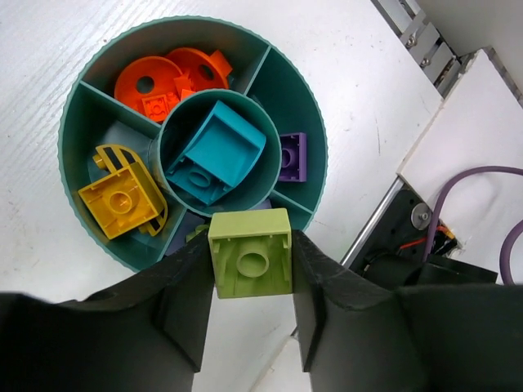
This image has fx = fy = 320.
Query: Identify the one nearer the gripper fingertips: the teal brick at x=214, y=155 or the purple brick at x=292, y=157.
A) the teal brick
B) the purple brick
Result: A
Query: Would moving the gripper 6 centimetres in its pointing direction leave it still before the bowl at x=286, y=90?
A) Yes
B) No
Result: A
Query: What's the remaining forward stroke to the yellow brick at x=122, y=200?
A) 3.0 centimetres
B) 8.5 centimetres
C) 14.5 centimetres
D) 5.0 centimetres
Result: A
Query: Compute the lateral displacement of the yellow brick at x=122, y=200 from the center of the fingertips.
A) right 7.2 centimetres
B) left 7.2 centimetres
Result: B
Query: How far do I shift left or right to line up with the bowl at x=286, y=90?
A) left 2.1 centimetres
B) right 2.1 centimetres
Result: B
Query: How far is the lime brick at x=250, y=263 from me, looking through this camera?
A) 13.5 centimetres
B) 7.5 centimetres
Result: A
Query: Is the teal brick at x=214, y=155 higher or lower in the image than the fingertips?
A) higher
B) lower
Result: A
